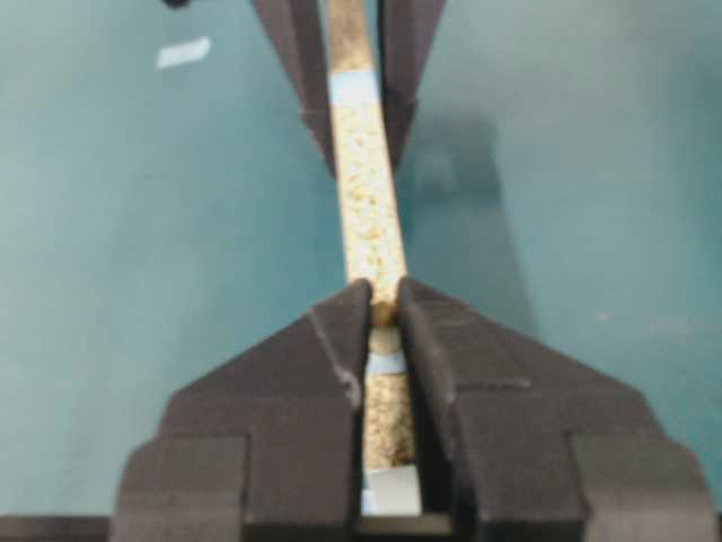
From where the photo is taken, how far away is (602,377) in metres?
0.10

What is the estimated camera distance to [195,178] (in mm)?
257

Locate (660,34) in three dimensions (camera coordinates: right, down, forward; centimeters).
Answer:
(9.8, -7.9, 23.5)

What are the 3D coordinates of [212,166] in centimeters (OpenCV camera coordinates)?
(-5.0, -4.0, 25.8)

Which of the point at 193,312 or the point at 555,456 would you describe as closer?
the point at 555,456

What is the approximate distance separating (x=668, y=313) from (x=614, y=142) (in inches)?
2.30

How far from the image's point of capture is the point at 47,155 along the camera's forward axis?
0.28m

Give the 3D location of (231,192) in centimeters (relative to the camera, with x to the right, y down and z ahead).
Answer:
(-4.2, -3.0, 24.8)

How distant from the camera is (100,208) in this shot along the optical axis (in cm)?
26.3

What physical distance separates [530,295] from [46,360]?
0.493 feet

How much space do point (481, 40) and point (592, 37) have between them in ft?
0.12

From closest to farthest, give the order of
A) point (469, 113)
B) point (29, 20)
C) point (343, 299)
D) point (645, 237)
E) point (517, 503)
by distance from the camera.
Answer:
point (517, 503)
point (343, 299)
point (645, 237)
point (469, 113)
point (29, 20)

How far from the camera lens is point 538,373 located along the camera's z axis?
0.323 ft

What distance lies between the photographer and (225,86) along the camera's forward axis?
11.04 inches

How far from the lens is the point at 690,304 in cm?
18.9

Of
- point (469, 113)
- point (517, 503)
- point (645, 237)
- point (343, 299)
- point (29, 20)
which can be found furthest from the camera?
point (29, 20)

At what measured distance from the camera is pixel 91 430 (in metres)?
0.21

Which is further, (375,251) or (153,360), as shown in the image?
(153,360)

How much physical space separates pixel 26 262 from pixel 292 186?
3.92 inches

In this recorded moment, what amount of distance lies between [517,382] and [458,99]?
0.537 feet

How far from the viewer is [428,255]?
21.3 cm

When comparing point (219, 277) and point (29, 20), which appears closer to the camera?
point (219, 277)
